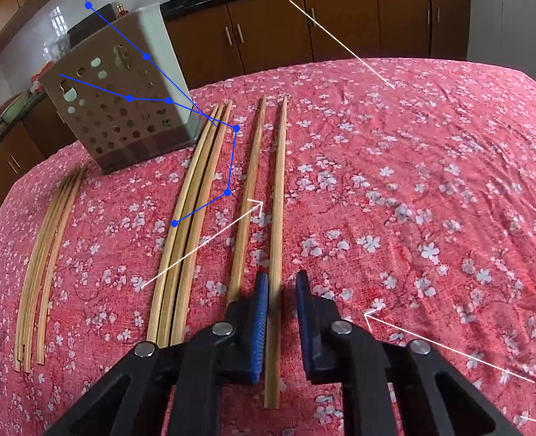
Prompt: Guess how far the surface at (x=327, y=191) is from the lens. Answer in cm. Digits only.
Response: 16.6

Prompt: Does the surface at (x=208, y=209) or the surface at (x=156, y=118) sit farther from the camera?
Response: surface at (x=156, y=118)

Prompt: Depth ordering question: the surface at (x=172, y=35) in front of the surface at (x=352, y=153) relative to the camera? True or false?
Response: false

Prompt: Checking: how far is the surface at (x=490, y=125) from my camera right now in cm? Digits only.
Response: 17.8

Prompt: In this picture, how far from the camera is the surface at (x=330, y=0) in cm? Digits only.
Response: 91.3

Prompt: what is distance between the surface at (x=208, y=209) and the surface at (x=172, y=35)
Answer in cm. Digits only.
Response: 127.4

